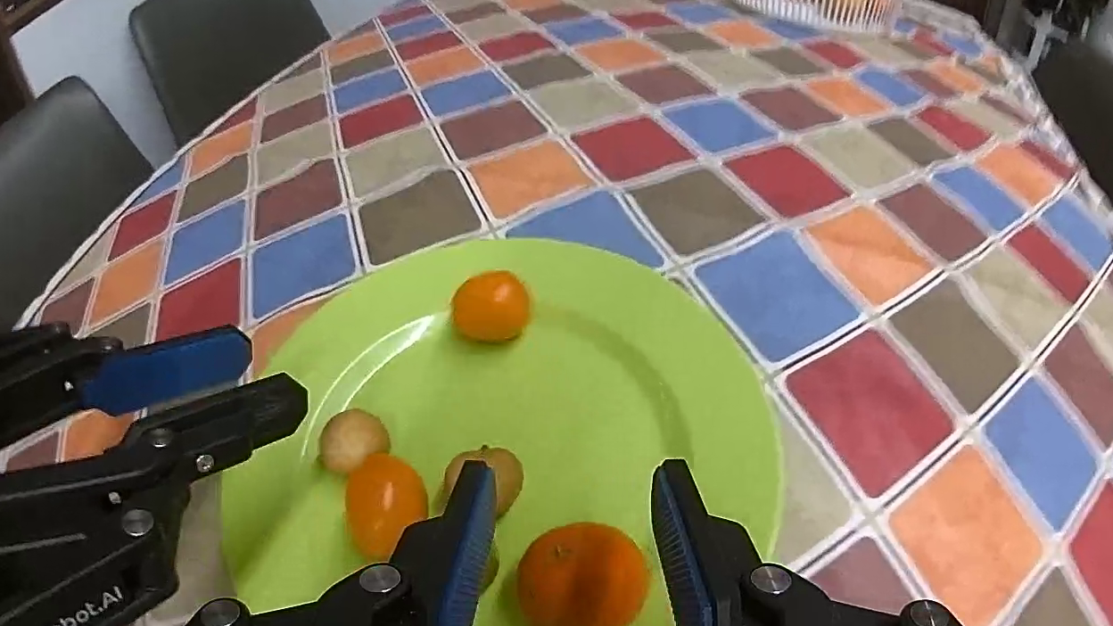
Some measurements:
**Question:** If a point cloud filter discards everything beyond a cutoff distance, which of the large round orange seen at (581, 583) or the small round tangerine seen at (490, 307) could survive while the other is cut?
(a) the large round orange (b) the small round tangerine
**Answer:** (a)

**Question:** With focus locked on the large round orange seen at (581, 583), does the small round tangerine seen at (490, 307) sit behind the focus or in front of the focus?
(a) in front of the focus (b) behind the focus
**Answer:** (b)

